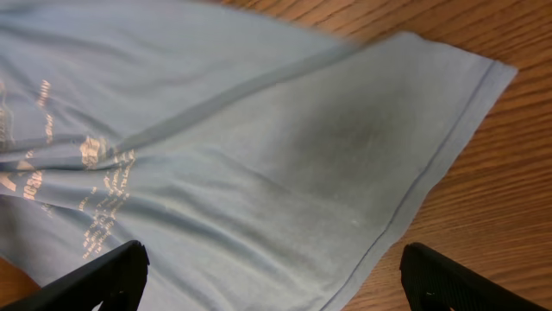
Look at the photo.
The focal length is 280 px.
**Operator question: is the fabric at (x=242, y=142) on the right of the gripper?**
no

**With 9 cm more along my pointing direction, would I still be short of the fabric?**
yes

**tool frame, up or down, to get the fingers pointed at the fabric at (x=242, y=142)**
down

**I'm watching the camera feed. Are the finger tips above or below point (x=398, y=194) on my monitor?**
below

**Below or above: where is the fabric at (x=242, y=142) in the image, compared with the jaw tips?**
above

